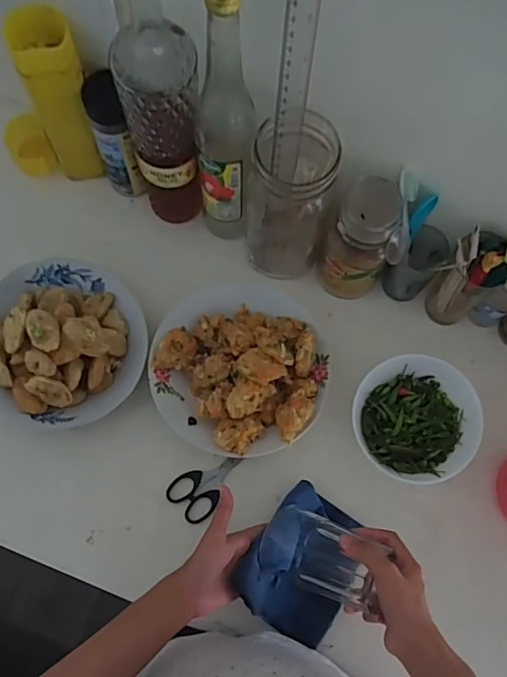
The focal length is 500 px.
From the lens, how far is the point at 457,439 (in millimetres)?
570

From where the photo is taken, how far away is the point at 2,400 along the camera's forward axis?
0.574 m

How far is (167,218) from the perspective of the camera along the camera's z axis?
27.52 inches

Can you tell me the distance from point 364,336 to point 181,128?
11.99 inches

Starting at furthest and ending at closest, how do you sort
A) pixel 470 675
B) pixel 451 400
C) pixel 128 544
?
pixel 451 400 → pixel 128 544 → pixel 470 675

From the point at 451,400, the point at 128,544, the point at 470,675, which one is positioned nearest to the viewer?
the point at 470,675

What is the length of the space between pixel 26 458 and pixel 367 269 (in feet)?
1.452

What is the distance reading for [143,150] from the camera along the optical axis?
0.590 m

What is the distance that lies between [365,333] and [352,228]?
14.4cm

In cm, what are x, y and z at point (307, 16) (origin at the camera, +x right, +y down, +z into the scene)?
(4.1, -23.4, 47.6)

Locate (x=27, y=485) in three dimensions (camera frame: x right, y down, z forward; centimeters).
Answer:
(-26.2, 17.2, 55.3)

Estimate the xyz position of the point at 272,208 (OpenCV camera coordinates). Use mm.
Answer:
(19, -127, 608)

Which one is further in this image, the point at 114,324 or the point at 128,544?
the point at 114,324

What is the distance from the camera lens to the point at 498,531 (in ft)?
1.790

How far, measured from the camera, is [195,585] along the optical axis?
1.390ft

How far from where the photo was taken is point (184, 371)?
1.936 feet

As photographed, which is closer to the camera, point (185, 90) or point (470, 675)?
point (470, 675)

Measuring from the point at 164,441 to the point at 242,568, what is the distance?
17.5 cm

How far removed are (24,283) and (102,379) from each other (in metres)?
0.149

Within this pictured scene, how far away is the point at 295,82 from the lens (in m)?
0.511

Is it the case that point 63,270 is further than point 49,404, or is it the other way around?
point 63,270

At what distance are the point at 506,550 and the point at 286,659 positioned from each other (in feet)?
1.029

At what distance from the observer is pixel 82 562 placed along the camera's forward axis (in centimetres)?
52.6
